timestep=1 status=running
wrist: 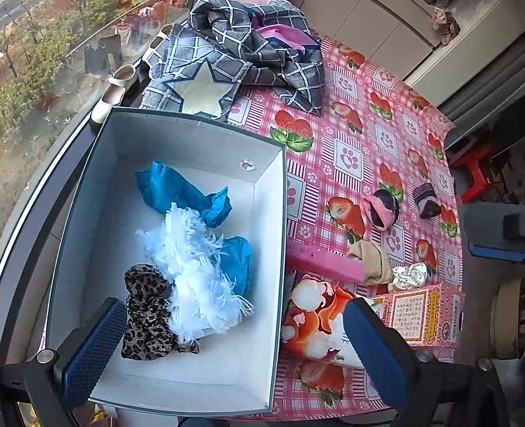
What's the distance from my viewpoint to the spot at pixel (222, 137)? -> 28.7 centimeters.
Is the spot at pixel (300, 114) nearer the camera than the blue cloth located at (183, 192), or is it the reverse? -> The blue cloth located at (183, 192).
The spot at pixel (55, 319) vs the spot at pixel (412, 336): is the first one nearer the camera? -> Yes.
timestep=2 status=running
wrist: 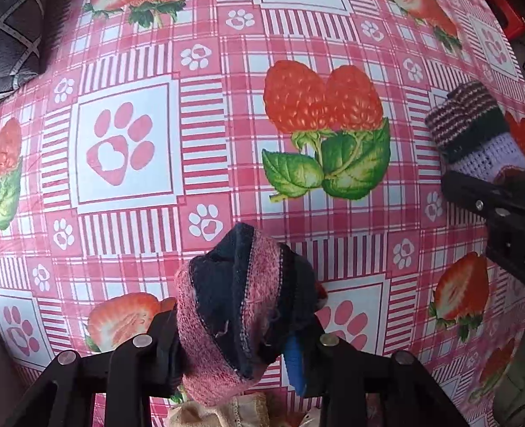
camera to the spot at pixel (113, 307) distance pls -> 13.0 centimeters.
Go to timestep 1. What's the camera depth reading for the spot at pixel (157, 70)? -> 36.4 centimeters.
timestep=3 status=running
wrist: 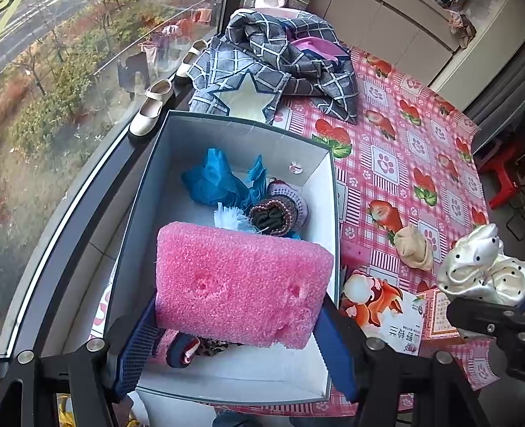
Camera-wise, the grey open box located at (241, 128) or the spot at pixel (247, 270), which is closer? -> The spot at pixel (247, 270).
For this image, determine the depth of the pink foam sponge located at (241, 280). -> 9.5 centimeters.
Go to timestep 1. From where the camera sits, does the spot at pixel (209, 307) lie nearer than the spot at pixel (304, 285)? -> Yes.
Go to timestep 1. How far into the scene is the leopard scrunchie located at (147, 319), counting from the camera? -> 22.4 centimeters.
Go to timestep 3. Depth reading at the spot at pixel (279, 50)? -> 41.0 centimeters.
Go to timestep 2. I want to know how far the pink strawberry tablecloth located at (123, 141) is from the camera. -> 12.6 centimeters.
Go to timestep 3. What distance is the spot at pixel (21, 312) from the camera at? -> 44.2 centimeters.
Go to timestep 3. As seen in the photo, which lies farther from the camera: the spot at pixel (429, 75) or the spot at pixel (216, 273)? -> The spot at pixel (429, 75).
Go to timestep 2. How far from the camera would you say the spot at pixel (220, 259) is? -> 8.8 centimeters.
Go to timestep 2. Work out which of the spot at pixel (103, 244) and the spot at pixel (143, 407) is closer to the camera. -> The spot at pixel (143, 407).
